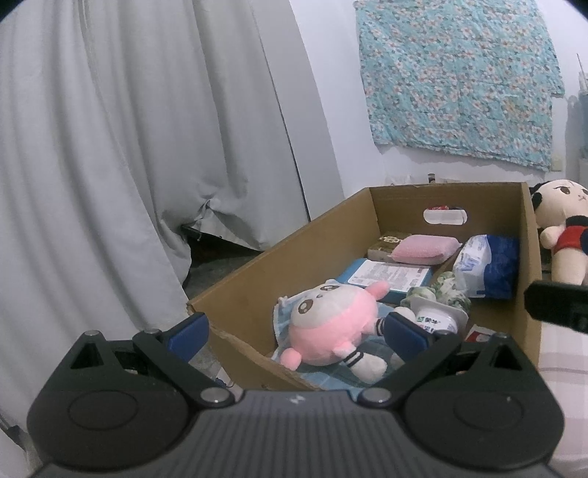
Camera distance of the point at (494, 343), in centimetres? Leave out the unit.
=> 7.1
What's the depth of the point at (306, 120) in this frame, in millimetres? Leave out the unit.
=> 1480
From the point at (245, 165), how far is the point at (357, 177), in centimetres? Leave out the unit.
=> 69.8
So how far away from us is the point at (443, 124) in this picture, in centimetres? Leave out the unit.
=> 138.7
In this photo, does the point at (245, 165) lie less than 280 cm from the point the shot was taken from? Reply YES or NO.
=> YES
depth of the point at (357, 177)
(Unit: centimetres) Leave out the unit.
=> 165.1
